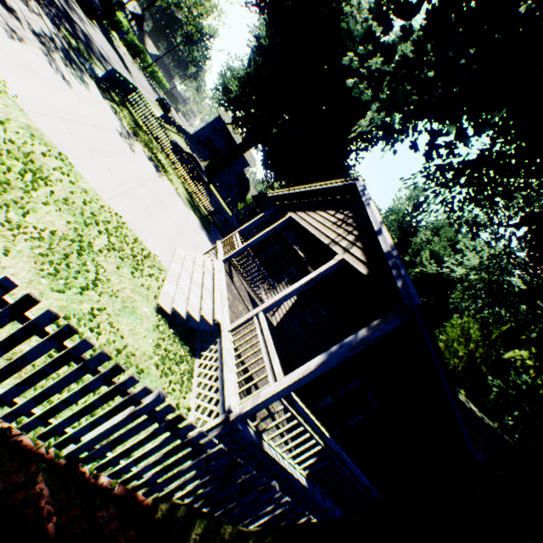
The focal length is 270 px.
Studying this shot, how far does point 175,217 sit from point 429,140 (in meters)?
11.6

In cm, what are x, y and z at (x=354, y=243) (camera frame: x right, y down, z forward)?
(212, -73, 695)

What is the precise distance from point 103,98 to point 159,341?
14290mm

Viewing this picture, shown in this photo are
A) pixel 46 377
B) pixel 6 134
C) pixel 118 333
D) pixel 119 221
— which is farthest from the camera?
pixel 119 221

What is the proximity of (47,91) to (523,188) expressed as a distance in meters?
16.3

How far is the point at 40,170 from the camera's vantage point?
549 cm

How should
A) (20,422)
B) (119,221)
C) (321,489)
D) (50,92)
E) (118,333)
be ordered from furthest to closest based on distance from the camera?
(50,92) → (119,221) → (321,489) → (118,333) → (20,422)

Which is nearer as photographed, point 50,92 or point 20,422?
point 20,422

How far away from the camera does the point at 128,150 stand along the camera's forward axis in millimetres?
12461

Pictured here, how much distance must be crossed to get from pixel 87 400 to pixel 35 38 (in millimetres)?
13375

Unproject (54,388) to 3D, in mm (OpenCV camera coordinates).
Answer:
(-2091, 1125, 2619)

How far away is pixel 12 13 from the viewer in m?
9.14

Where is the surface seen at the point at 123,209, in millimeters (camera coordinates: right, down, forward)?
(-4478, -1886, 8211)

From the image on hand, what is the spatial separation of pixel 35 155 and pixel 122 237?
2.33 meters

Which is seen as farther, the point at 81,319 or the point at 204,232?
the point at 204,232

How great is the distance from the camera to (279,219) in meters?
29.4

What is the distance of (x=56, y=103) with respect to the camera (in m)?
8.29

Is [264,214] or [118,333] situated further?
[264,214]

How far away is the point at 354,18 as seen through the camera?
3805 mm

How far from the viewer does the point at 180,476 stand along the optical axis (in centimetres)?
347

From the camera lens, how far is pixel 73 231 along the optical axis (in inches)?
214

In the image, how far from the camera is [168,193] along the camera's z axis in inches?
579

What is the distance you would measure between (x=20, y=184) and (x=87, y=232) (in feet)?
4.37
